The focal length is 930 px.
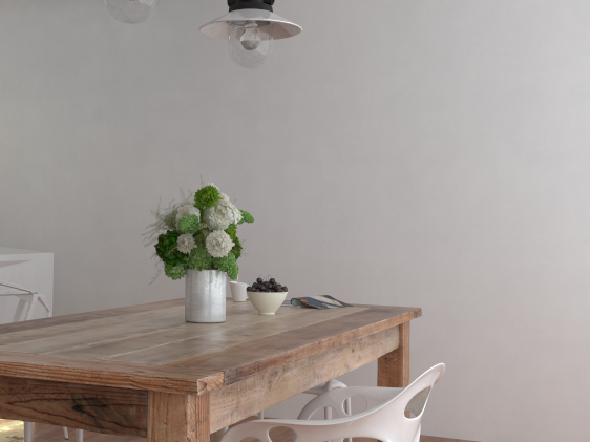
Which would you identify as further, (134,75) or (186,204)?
(134,75)

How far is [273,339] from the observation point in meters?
2.56

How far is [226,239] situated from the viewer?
9.30 ft

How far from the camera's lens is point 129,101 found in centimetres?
544

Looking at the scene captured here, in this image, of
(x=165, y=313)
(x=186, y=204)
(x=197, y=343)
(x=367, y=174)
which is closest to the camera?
(x=197, y=343)

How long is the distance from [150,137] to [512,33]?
6.85ft

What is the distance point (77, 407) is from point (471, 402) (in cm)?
303

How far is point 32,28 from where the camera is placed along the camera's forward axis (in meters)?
5.70

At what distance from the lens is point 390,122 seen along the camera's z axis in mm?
4875

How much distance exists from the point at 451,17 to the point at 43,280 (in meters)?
2.55

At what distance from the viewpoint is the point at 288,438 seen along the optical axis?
15.2 feet

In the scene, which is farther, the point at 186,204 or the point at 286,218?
the point at 286,218

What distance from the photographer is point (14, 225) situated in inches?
226

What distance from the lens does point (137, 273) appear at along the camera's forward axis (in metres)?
5.41

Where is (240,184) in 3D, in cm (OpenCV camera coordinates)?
(-30, -20, 518)

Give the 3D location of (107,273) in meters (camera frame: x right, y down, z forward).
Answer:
(-1.11, 0.31, 5.48)

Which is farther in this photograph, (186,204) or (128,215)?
(128,215)

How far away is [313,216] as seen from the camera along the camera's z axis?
16.5 feet

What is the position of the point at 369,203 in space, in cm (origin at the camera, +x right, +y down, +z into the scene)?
(38, -9, 491)

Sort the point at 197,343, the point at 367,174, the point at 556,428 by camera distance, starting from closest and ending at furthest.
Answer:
the point at 197,343, the point at 556,428, the point at 367,174

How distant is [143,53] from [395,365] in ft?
8.88

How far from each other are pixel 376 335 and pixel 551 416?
5.58ft

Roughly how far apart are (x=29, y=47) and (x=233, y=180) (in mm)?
1661
